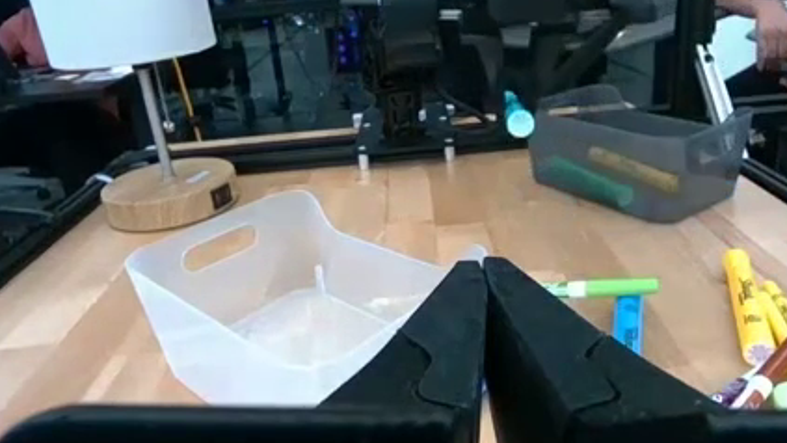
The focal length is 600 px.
Question: Side of the green marker near (600,287) with respect to the end effector: left or right?
Answer: Right.

Question: How much further along its pointing direction must the tool tip go to reach the level of the green marker near (600,287)? No need to be exact.
Answer: 27 centimeters.

Question: How much distance separates the camera from the yellow marker near (756,343)? No need to be exact.
Answer: 36 centimeters.

Question: How big is the sideways gap from the hand to the yellow marker near (756,343), and which way? No need to be exact.
Answer: Right by 19 centimeters.

Question: Operator here: in the gripper camera, should I jog up or down to aim at the yellow marker near (756,343)?
Answer: Down.

